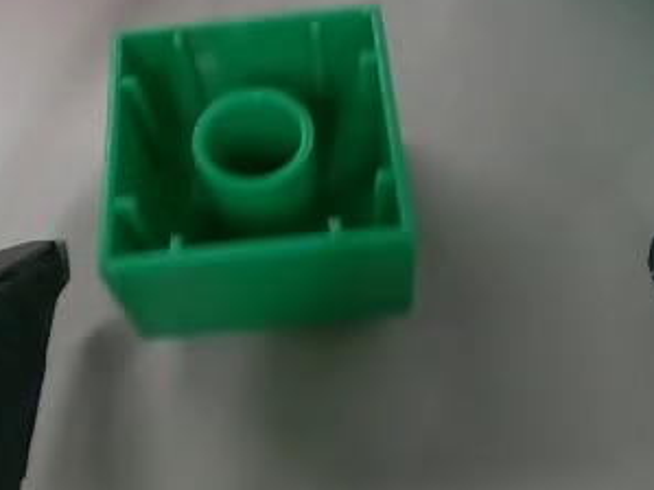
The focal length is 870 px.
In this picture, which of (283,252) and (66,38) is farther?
(66,38)

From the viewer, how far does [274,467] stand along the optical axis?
0.338 ft

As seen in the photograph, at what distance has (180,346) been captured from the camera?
11.1 cm

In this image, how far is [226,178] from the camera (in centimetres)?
9.5

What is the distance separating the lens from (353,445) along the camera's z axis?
103mm

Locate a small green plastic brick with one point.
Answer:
(259, 169)

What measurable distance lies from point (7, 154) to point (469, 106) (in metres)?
0.068

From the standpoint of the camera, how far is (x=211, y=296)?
0.327 feet

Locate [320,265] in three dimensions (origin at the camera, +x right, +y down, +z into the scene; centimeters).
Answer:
(-0.1, 0.2, 9.5)

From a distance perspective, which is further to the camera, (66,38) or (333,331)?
(66,38)

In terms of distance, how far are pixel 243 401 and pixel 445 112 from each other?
49 mm

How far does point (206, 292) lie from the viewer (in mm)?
98

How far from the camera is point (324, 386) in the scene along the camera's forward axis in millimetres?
107

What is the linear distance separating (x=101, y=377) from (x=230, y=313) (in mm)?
19

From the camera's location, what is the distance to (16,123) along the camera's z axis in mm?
129

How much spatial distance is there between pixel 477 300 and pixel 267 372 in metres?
0.028

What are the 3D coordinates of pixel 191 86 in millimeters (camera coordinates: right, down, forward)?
(-17, -20, 107)
